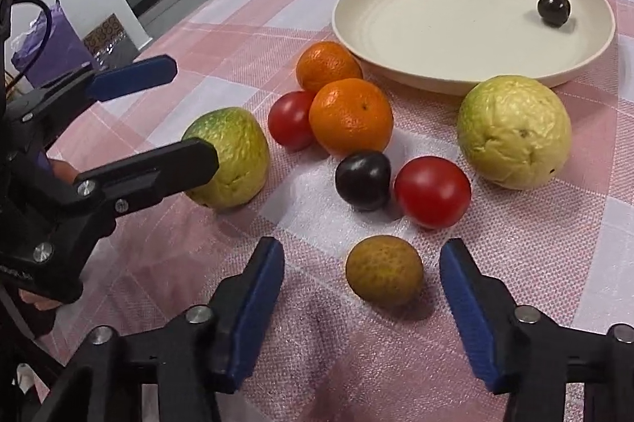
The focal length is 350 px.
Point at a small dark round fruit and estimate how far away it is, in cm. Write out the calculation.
Pixel: (364, 175)
Edge pixels: (363, 151), (363, 211)
Span in the image = 211 - 151 = 60 px
Physical span ≈ 2.5 cm
Depth = focal length * physical span / span in the image = 350 * 2.5 / 60 = 14.6 cm
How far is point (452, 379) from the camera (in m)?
0.105
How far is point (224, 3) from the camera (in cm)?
37.8
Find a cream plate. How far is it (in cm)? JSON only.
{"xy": [415, 20], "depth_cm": 24.0}
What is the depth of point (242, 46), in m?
0.288
